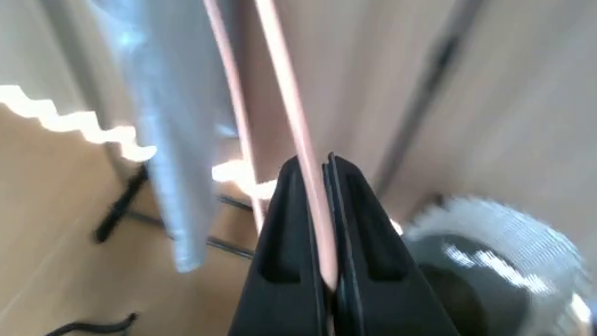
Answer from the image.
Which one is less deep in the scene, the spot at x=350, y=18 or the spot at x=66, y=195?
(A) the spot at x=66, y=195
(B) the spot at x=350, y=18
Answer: (B)
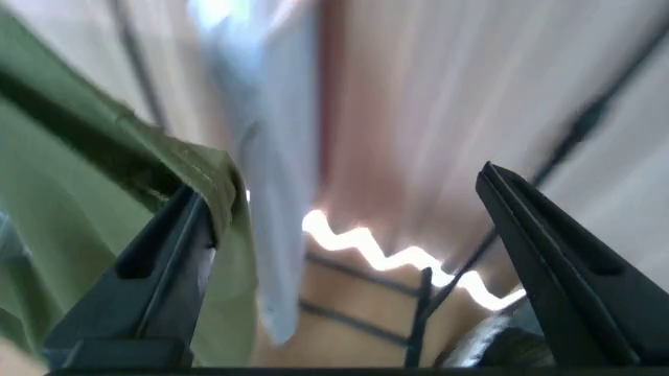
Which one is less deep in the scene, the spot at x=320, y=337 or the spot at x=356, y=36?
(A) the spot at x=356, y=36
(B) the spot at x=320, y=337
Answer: (A)
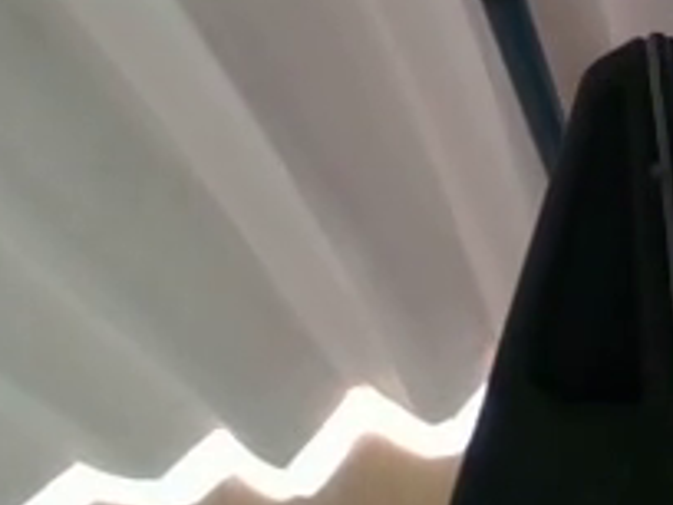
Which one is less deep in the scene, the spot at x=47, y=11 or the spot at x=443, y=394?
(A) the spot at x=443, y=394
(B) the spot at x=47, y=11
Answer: (B)
